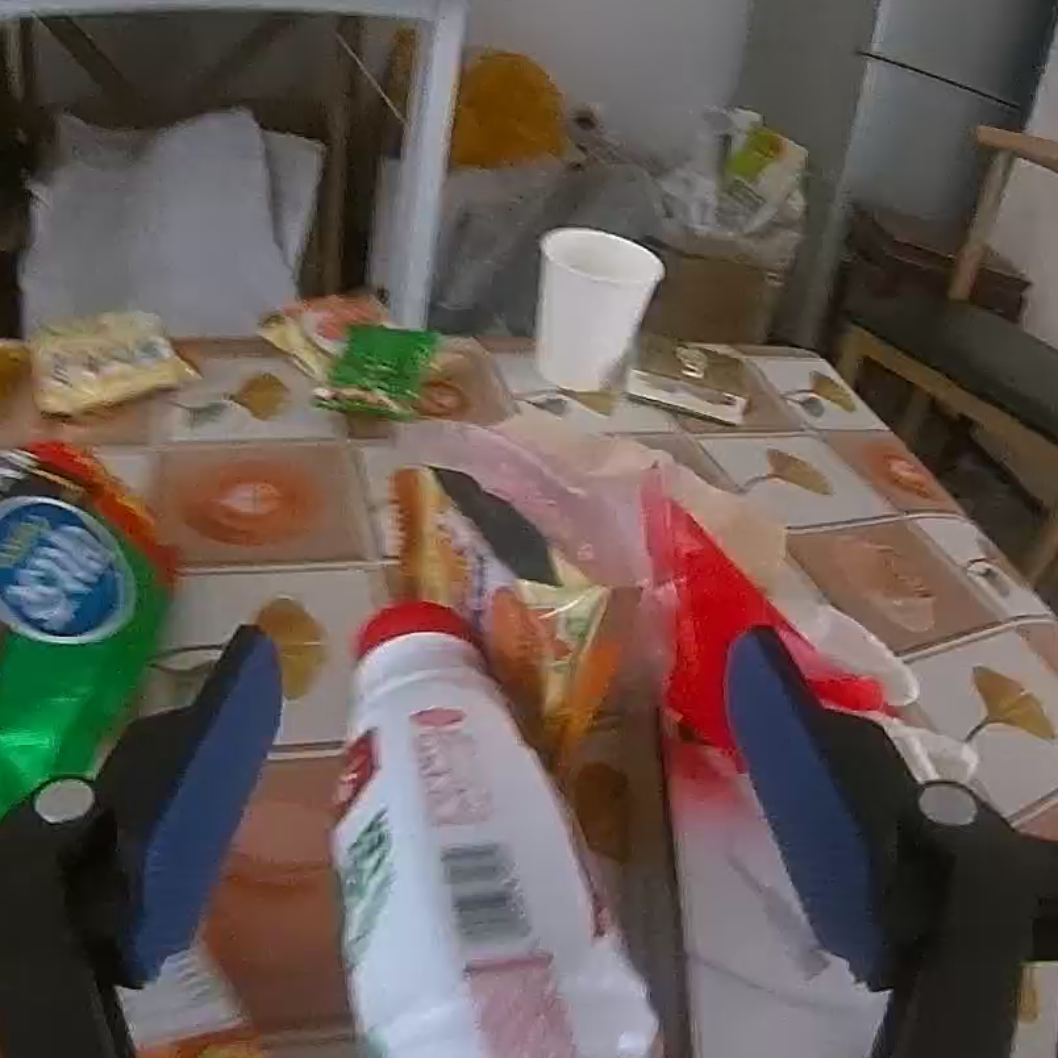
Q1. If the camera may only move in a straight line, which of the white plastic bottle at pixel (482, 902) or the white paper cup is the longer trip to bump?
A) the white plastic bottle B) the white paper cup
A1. B

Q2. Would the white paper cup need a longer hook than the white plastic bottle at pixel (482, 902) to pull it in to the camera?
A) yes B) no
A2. A

